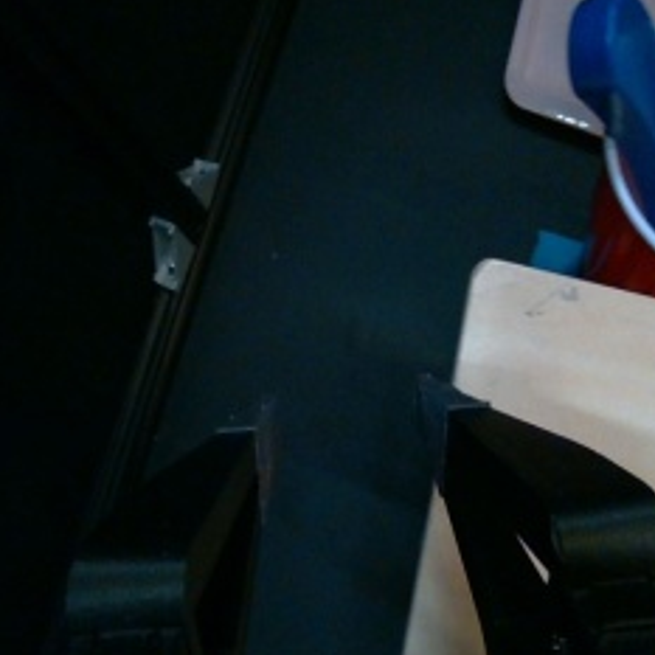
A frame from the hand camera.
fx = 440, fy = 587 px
<question>The surface at 223,515 or the surface at 161,633, which one's closer?</question>
<answer>the surface at 161,633</answer>
<question>Estimate how far from the lens the surface at 428,423 is. (in centimetres)</question>
<answer>~13.4cm</answer>
<question>How far back from the lens is the surface at 212,223 (centimetres)?</question>
<answer>~40.2cm</answer>
<question>Please report the distance between the lens and the surface at 639,507. (in centimetres)</question>
<answer>~7.2cm</answer>
